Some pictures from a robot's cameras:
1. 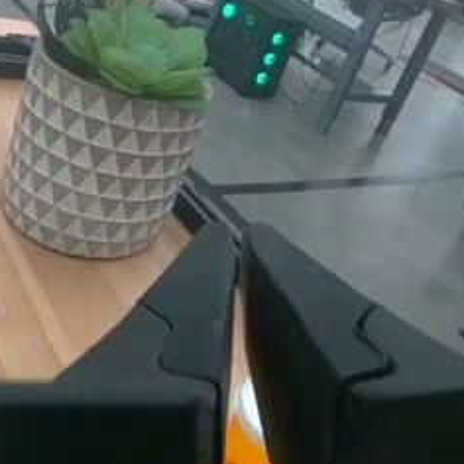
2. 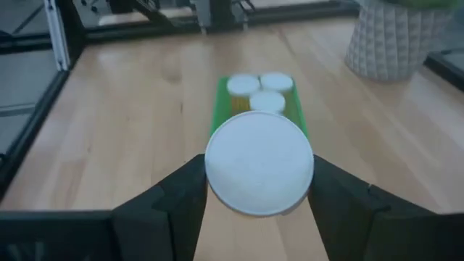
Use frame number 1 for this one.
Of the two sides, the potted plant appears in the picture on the left.
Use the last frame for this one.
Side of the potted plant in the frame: right.
